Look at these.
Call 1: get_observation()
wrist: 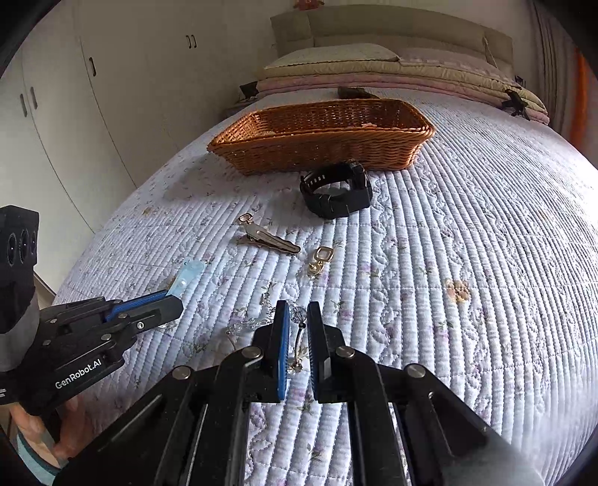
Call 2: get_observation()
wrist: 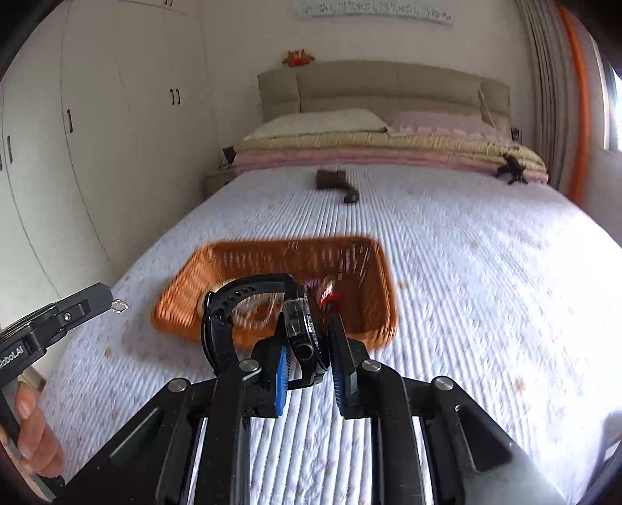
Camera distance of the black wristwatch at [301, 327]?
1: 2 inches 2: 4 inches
2
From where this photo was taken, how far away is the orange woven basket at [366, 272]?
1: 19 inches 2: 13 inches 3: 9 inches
2
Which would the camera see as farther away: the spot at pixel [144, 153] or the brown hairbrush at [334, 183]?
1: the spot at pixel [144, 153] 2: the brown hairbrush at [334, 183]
1
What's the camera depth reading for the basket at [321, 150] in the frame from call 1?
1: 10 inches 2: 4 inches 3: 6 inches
1
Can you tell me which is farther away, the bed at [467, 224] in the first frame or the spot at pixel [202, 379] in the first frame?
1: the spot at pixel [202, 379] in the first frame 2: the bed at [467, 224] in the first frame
2
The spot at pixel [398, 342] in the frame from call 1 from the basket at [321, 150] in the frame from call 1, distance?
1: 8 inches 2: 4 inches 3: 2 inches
1
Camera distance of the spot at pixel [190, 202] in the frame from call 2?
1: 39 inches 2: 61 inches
2
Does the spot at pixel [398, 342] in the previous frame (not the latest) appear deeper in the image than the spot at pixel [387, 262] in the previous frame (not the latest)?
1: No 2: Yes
1
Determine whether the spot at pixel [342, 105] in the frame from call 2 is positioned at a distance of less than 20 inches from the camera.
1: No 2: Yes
1
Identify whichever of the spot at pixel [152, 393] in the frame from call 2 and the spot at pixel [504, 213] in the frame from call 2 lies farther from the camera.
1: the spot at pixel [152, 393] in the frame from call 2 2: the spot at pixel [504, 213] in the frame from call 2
2
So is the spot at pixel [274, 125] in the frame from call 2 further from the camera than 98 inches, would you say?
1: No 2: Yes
1
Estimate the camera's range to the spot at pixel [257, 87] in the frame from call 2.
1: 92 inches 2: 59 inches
2
